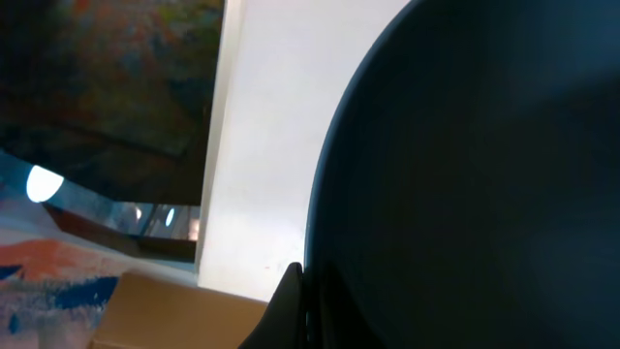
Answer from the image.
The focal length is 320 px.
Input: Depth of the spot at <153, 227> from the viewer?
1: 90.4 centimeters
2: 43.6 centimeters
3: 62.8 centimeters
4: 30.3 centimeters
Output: 1
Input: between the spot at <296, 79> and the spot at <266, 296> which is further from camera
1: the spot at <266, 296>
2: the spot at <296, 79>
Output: 1
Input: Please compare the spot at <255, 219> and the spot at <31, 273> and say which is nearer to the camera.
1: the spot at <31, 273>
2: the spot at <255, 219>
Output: 2
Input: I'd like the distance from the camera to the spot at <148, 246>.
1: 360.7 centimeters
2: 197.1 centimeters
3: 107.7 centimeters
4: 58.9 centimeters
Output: 3
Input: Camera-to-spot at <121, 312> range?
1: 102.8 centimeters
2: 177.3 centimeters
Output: 1
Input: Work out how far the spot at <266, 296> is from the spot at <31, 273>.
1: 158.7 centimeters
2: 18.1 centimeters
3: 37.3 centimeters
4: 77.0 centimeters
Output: 4
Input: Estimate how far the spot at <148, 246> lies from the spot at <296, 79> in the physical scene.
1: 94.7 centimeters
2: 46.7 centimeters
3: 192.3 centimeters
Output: 1
